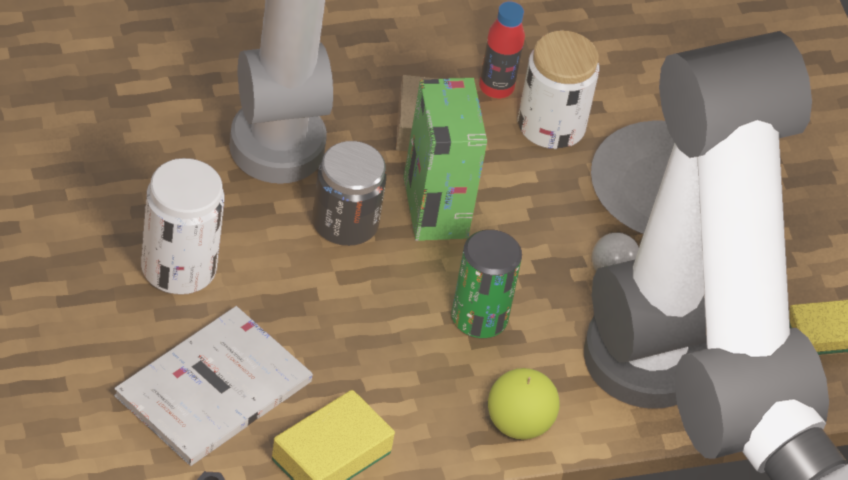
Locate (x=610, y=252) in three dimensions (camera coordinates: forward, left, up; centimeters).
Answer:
(386.6, -21.4, -1.4)

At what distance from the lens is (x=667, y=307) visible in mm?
3691

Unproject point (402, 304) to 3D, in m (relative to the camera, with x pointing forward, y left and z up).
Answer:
(3.847, 0.025, -0.074)

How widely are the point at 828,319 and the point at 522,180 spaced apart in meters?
0.40

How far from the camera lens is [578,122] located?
4000mm

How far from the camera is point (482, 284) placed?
375.2 cm

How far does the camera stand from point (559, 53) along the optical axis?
155.68 inches

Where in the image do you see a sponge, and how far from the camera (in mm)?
(334,441), 3660 mm

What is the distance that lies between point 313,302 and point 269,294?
0.05 m

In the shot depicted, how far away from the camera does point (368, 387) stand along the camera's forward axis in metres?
3.76

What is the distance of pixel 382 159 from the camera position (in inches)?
151.42

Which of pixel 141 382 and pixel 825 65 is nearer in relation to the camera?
pixel 141 382

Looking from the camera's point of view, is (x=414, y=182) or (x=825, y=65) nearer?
(x=414, y=182)

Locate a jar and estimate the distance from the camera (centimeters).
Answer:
(349, 193), 382.1 centimeters

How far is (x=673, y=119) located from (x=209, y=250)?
0.60 m

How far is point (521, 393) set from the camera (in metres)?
3.69

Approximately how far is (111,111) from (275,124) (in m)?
0.22

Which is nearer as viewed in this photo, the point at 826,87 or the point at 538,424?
the point at 538,424

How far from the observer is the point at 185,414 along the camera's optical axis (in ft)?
12.12
